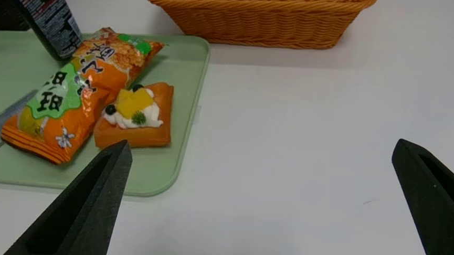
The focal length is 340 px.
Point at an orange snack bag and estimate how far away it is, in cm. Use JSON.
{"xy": [50, 129], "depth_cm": 36.8}
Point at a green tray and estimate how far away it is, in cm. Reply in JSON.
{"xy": [6, 65], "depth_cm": 50.2}
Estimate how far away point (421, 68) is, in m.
0.449
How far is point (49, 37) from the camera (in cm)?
42.3
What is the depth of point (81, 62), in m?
0.393
